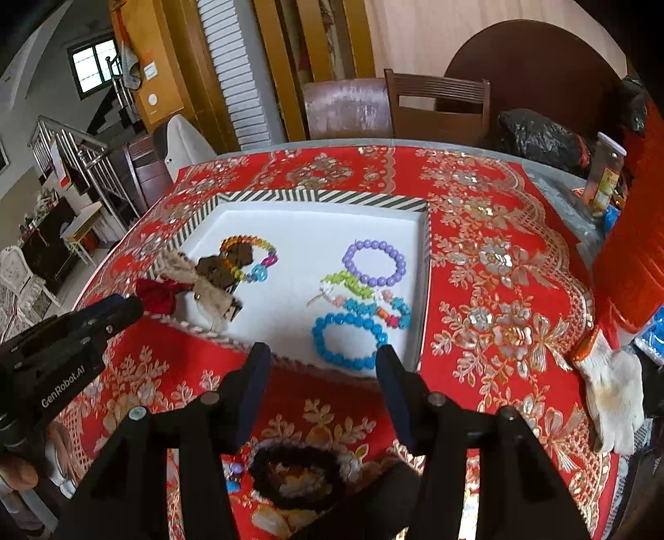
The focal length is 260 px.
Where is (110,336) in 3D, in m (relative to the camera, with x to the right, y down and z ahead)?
(-0.134, 0.033, 0.118)

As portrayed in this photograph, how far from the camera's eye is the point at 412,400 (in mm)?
76

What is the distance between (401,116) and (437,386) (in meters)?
0.877

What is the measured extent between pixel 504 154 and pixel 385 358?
25.27 inches

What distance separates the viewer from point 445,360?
0.194 meters

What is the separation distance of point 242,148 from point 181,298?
44.34 inches

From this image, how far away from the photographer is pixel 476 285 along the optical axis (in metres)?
0.235

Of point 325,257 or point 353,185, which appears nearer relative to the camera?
point 325,257

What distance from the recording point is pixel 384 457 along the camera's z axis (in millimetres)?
153

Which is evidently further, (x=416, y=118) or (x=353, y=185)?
(x=416, y=118)

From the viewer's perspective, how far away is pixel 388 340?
21.2 centimetres

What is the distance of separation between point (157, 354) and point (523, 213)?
21.56 inches

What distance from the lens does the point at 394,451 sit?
0.508 feet

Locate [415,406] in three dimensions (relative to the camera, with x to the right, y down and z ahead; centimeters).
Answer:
(3.1, 4.1, 7.4)

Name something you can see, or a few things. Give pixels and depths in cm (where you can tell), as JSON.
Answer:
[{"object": "black scrunchie", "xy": [266, 478], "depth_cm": 14.3}, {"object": "purple bracelet", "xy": [376, 243]}, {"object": "bottle", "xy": [606, 174]}, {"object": "white work glove", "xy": [614, 391]}]

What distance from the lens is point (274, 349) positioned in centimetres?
22.7

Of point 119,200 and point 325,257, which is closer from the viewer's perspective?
point 325,257

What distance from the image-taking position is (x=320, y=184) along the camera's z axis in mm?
414
